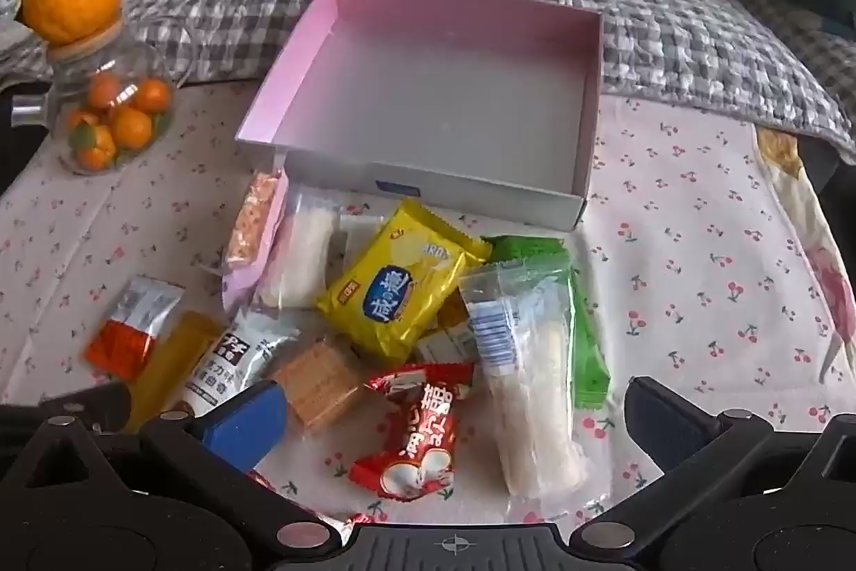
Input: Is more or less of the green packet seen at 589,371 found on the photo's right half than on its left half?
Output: More
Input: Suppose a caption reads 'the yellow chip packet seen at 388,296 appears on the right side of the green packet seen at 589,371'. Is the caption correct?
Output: No
